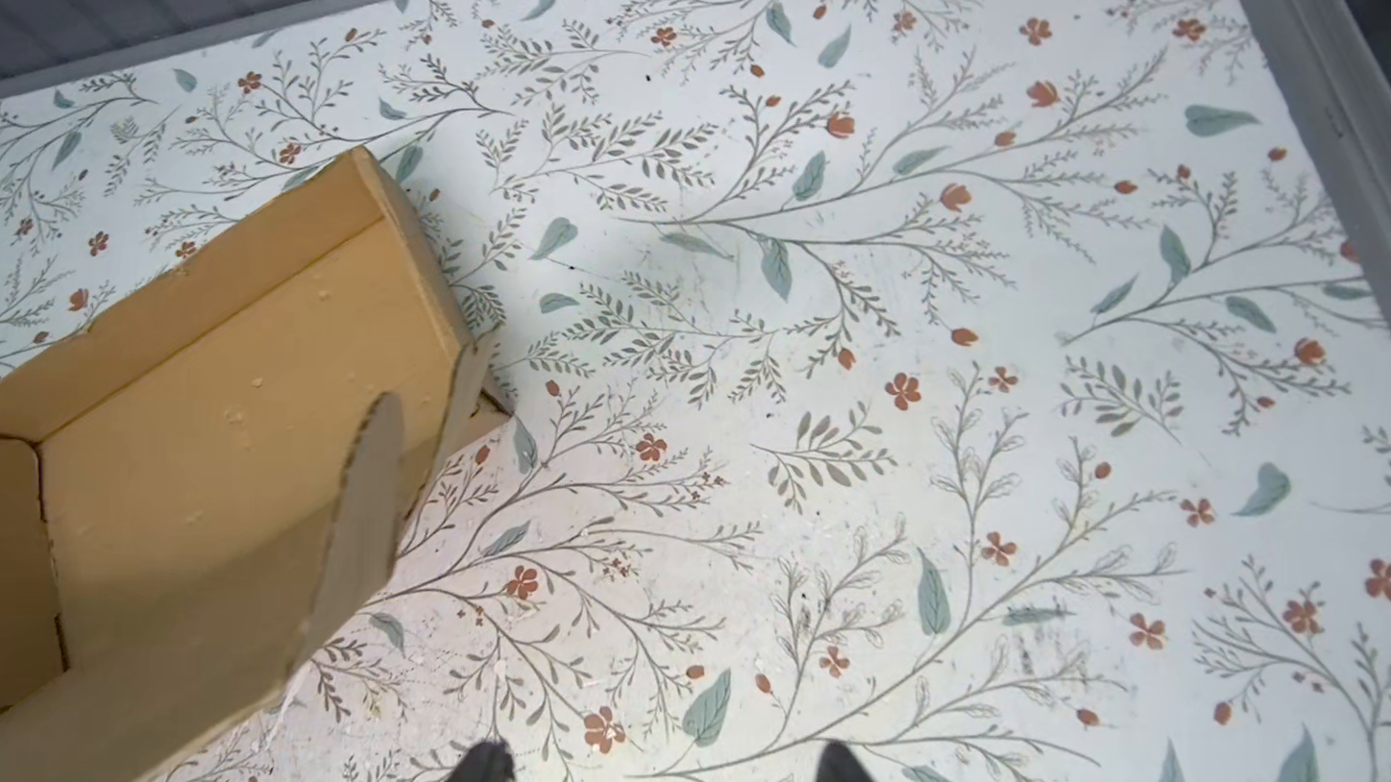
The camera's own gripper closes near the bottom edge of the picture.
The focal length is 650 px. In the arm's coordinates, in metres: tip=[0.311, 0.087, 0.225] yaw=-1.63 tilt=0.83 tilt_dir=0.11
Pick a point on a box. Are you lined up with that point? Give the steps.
Box: at (170, 492)
Going straight down, the gripper lands at: (738, 698)
Error right in the image ≈ -0.324 m
Error up in the image ≈ 0.103 m
Image right, in the arm's axes = (cos(yaw), sin(yaw)) = (cos(-1.63), sin(-1.63)) = (-0.059, -0.998)
Image up, in the arm's axes = (-sin(yaw), cos(yaw)) = (0.998, -0.059)
Move = error right · image right + error up · image up = -0.324 · (-0.059, -0.998) + 0.103 · (0.998, -0.059) = (0.122, 0.317) m
Goal = tip + move = (0.311, 0.087) + (0.122, 0.317) = (0.433, 0.404) m
Length of the move = √(0.122² + 0.317²) = 0.340 m
Lined up (within 0.02 m)? 0.340 ≥ 0.02, so no
